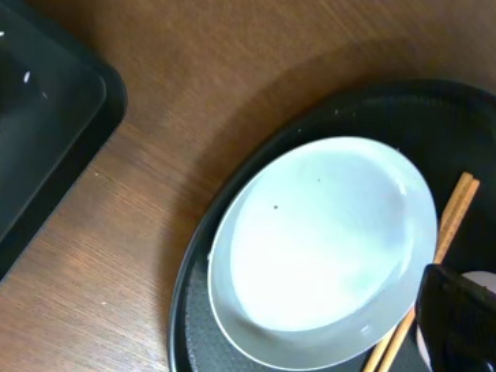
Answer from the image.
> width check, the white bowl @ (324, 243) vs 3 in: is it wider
Yes.
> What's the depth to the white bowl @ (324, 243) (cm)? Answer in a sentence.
The white bowl @ (324, 243) is at a depth of 34.3 cm.
